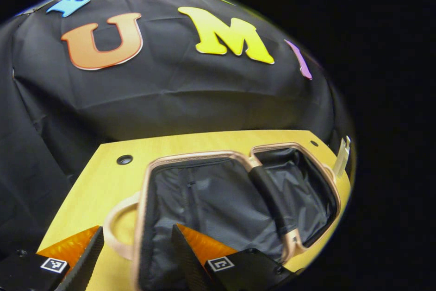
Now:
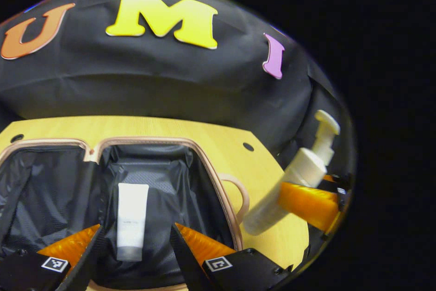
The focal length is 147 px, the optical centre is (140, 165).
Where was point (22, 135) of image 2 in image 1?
[130, 156]
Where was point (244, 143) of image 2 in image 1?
[310, 141]
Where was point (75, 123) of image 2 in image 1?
[186, 140]
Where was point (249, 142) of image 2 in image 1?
[312, 139]
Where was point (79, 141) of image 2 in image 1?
[231, 152]
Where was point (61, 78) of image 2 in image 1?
[164, 94]
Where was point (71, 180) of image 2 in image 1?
[249, 185]
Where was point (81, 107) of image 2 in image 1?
[187, 124]
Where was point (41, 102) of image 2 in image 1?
[141, 119]
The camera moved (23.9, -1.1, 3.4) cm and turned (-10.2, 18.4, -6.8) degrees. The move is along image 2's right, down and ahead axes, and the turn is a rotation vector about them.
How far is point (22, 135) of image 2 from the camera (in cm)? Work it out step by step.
In image 1: (130, 156)
Lens distortion: too large to triangulate
Estimated depth ≈ 38.3 cm
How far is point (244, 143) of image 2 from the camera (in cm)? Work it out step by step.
In image 1: (310, 141)
Lens distortion: too large to triangulate
Estimated depth ≈ 47.6 cm
